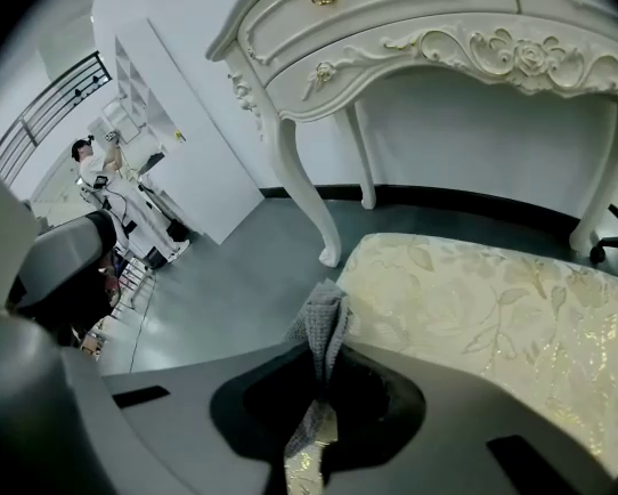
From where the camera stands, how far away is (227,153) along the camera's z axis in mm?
1220

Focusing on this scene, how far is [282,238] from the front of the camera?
1.036 metres

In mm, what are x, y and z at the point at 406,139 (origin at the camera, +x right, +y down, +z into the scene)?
(357, -414, 529)

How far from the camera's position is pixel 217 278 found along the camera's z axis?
3.636 ft

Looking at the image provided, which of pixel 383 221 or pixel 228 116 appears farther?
pixel 228 116

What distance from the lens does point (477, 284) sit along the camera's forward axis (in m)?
0.083

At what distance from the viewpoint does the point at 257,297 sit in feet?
2.801

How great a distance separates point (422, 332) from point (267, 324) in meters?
0.757

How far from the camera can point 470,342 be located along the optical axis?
67 mm

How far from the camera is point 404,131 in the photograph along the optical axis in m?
0.512

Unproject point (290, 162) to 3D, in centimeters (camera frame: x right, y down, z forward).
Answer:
(-4.8, -20.7, 39.8)

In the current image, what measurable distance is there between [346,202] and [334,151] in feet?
0.954

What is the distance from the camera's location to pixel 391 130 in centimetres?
53.7

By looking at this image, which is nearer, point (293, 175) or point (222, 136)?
point (293, 175)

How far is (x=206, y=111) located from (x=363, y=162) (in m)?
1.240

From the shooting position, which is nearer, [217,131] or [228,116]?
[228,116]

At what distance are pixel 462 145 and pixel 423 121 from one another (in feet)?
0.519

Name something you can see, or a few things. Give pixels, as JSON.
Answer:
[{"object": "cloth", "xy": [323, 317]}, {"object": "seat", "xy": [501, 314]}, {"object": "white carved dressing table", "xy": [444, 16]}]
